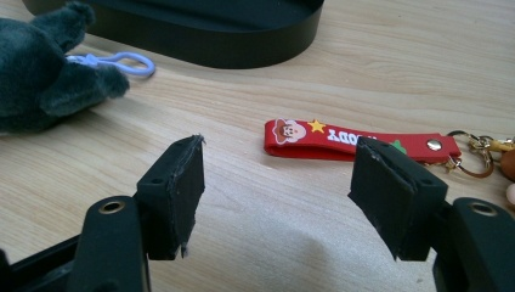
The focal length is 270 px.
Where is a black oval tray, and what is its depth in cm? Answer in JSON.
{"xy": [219, 33], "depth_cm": 17.7}
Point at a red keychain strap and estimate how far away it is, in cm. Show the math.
Position in the image: (298, 139)
Endpoints: (265, 136), (457, 146)
Size in the image = √((457 - 265)² + (146 - 136)²) = 192 px
Actual size ≈ 10.7 cm
Distance = focal length × actual size / size in the image = 270 × 10.7 / 192 = 15.0 cm
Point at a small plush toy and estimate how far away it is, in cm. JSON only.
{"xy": [52, 86], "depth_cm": 13.7}
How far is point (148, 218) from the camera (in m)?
0.068
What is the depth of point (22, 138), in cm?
15.1
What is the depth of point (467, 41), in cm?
24.2
